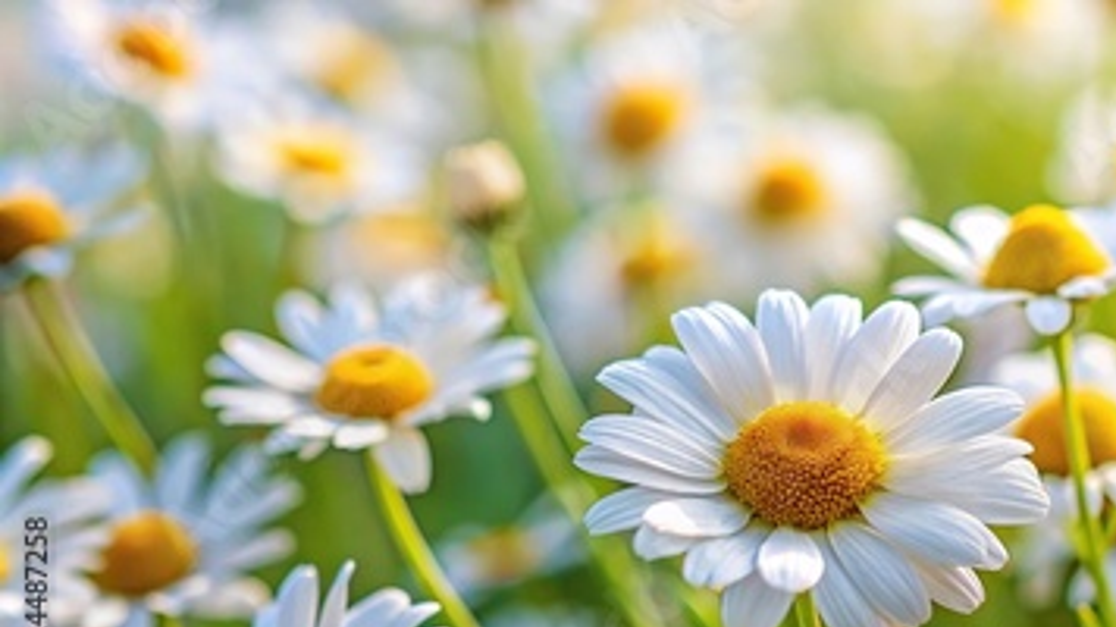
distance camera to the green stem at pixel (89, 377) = 389 mm.
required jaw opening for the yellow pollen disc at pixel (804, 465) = 16 mm.
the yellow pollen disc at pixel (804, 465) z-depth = 282 mm.
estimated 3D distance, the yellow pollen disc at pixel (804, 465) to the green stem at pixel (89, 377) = 143 mm.
